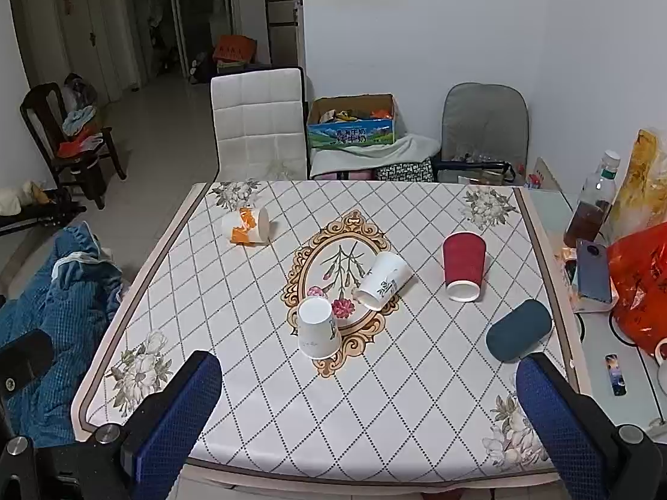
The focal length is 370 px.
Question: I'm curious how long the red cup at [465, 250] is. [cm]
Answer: 13.5 centimeters

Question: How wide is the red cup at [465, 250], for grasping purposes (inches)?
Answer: 2.9 inches

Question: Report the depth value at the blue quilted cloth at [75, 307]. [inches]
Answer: 35.0 inches

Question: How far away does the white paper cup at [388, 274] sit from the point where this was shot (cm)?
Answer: 65.3 centimeters

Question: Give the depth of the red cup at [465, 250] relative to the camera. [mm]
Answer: 684 millimeters

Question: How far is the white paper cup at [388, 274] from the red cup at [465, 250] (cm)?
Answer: 15.7 centimeters

